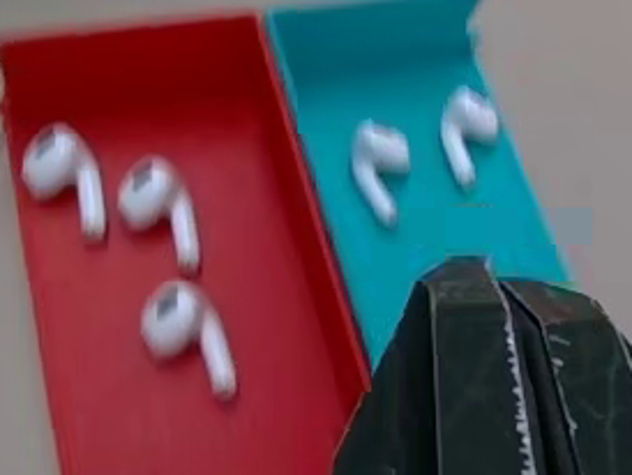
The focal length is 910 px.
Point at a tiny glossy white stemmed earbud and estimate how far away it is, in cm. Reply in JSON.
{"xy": [181, 319], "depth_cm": 22.8}
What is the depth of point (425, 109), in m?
0.287
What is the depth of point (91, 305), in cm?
23.5
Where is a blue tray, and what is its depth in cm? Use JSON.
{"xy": [386, 61], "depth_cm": 29.2}
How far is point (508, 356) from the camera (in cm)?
7.1
